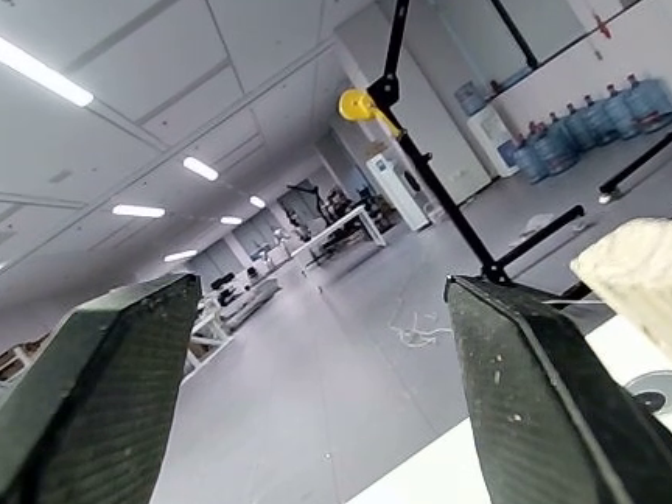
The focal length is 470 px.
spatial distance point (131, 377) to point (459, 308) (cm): 6
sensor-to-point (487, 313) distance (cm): 8
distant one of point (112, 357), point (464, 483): point (464, 483)
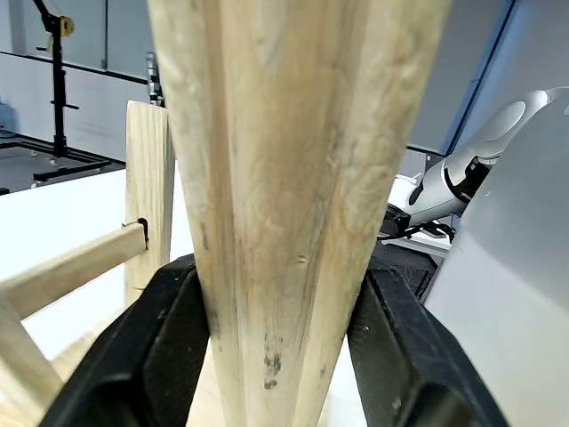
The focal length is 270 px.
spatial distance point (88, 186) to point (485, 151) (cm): 76
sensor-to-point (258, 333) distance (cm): 8
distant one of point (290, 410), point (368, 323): point (290, 410)
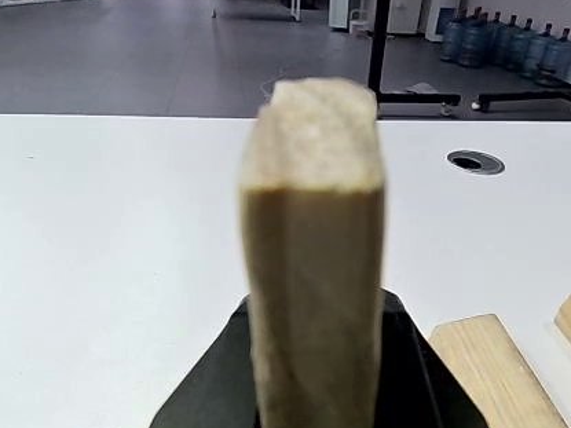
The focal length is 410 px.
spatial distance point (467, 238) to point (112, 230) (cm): 26
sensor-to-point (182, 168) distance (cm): 40
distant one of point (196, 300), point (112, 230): point (112, 230)
